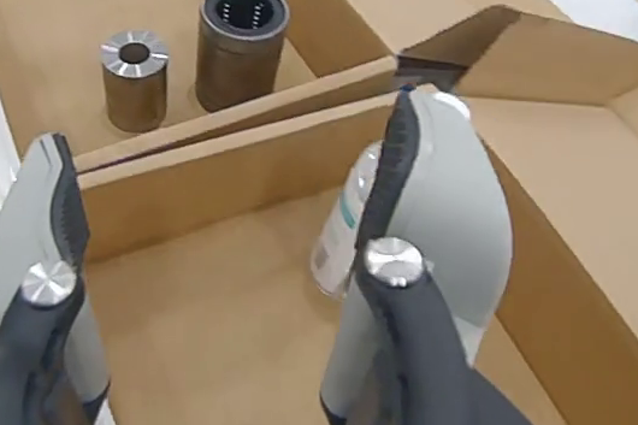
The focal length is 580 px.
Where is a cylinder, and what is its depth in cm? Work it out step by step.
Location: (243, 19)
Edge pixels: (197, 44), (281, 50)
Size in pixels = sqrt((281 - 197)**2 + (50 - 44)**2) = 84 px
True size ~ 4.9 cm
Distance from the camera = focal length * true size / size in pixels = 580 * 4.9 / 84 = 33.8 cm
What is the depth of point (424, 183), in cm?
9.6
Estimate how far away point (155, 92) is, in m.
0.34
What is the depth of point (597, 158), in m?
0.35
